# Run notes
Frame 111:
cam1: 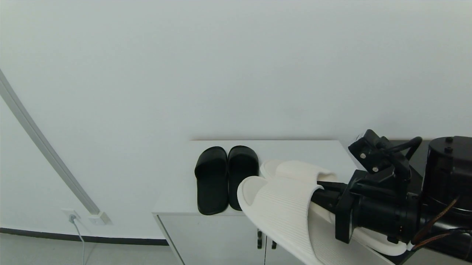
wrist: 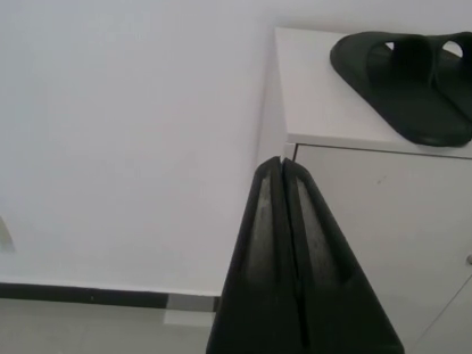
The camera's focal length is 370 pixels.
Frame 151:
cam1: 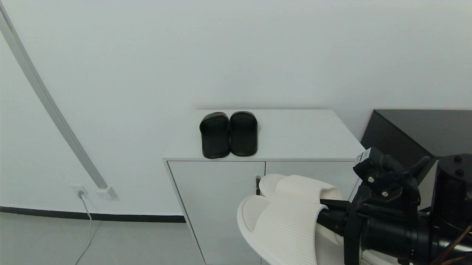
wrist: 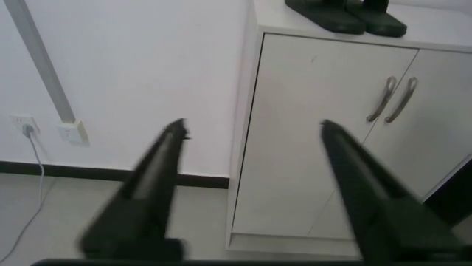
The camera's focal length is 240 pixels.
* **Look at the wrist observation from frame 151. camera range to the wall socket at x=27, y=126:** 57.1 centimeters
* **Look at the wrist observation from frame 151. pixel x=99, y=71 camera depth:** 49.0 centimeters
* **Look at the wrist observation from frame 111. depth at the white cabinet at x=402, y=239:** 27.6 centimeters
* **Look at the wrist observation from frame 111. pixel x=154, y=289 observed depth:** 65.8 centimeters
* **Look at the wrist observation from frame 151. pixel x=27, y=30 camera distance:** 42.9 centimeters
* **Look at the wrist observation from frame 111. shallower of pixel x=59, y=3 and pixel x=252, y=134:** pixel x=59, y=3
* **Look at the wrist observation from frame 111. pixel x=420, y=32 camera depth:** 38.6 centimeters
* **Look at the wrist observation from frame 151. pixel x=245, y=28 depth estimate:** 44.1 centimeters
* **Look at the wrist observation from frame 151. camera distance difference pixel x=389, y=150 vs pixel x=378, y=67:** 8.8 centimeters
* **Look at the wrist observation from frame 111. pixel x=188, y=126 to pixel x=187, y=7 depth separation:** 8.0 centimeters
